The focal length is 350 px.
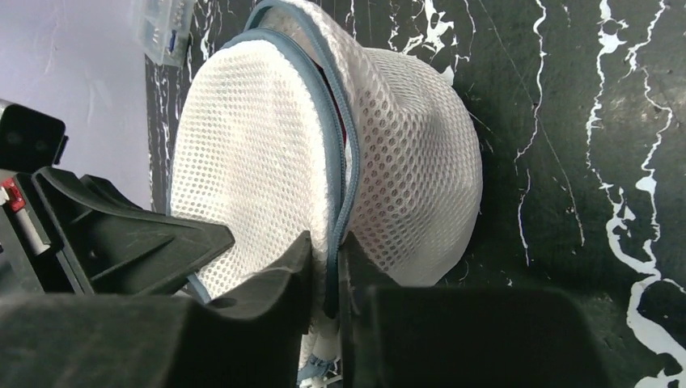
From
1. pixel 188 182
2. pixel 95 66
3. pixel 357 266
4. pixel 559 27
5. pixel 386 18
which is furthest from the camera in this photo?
pixel 95 66

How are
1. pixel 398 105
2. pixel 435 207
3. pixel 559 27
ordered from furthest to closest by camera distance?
1. pixel 559 27
2. pixel 435 207
3. pixel 398 105

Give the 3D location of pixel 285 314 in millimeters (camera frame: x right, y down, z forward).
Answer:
(-12, 24, 72)

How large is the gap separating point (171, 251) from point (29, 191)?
84 mm

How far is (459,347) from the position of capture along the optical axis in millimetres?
30

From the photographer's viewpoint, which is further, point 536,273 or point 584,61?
point 536,273

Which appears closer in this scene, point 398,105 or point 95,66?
point 398,105

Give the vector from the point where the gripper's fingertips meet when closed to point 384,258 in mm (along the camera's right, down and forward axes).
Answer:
(26, 9, 3)

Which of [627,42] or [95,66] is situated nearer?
[627,42]

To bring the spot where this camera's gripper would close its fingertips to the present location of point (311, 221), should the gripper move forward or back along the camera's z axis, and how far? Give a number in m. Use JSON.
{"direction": "back", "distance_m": 0.027}

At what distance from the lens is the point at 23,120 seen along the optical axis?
8.75 inches

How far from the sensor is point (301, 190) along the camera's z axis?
152 mm

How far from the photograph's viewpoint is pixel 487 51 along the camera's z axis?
8.14 inches

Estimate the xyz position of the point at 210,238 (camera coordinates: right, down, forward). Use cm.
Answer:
(-8.0, 2.4, 21.0)

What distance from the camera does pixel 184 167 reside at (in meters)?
0.216

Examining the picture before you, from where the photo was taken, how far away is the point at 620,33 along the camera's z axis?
0.163 metres

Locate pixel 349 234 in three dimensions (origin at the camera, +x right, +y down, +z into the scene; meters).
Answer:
(0.002, 0.014, 0.134)

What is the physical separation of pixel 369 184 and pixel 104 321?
10.6 centimetres

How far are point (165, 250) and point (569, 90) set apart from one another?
24.0cm

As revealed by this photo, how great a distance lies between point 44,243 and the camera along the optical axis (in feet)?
0.629

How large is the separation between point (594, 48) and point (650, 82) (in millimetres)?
29

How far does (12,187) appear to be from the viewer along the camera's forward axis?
19.6cm

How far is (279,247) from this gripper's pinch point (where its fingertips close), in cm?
3.3

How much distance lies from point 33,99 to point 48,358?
2.391 ft

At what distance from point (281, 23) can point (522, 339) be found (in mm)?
148

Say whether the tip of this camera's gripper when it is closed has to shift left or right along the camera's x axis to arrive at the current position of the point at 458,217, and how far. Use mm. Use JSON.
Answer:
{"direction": "right", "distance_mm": 64}

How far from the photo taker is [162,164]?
0.612 meters
